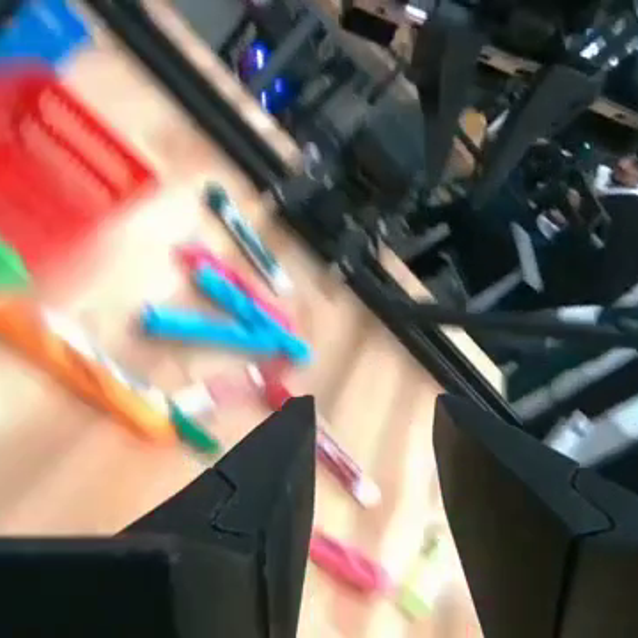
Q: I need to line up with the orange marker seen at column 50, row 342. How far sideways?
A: Best guess: 16.7 cm to the left.
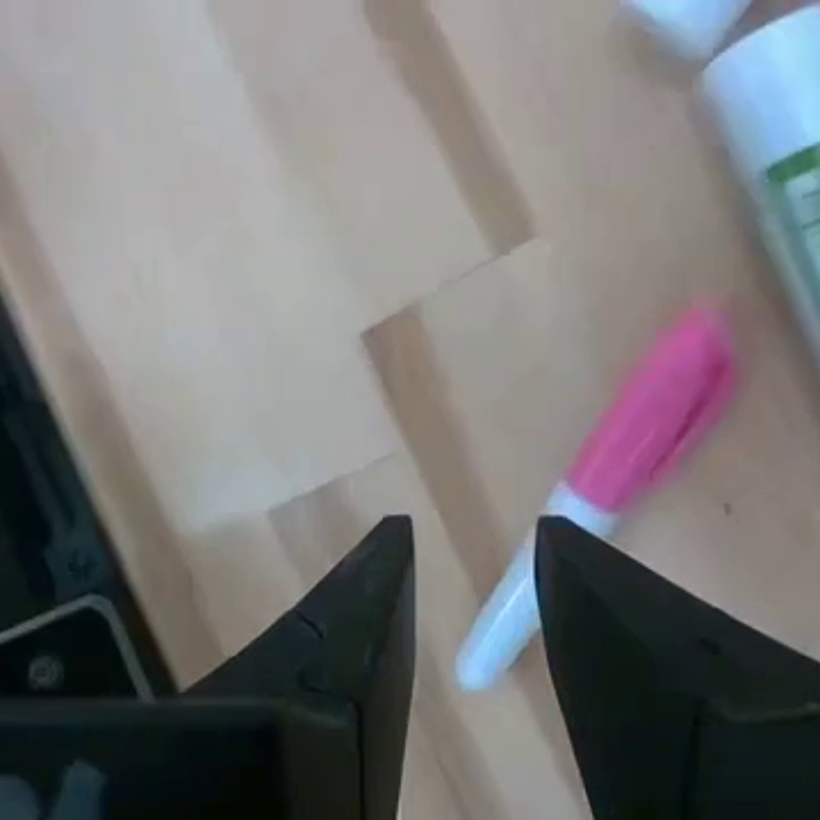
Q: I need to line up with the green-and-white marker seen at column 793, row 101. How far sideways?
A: Best guess: 4.3 cm to the right.
